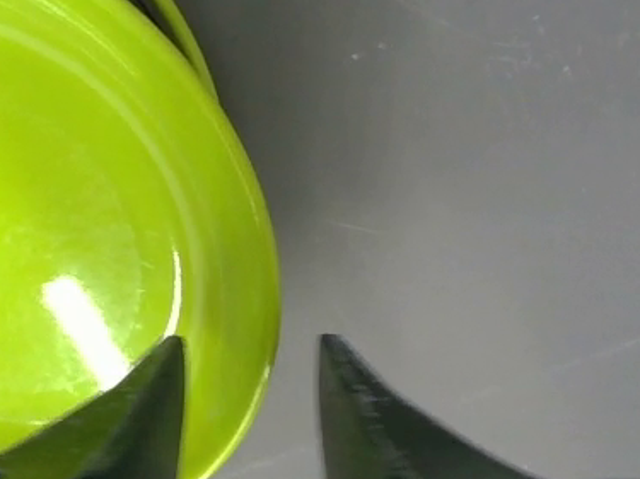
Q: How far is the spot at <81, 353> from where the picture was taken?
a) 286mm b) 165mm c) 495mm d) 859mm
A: b) 165mm
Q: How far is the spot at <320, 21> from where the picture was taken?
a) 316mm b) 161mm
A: b) 161mm
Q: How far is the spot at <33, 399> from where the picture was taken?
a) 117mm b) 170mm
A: b) 170mm
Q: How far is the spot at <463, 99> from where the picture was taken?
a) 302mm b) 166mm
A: b) 166mm
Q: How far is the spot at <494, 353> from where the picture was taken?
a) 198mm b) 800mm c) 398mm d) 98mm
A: a) 198mm
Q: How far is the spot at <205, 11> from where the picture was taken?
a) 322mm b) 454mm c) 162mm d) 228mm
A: c) 162mm
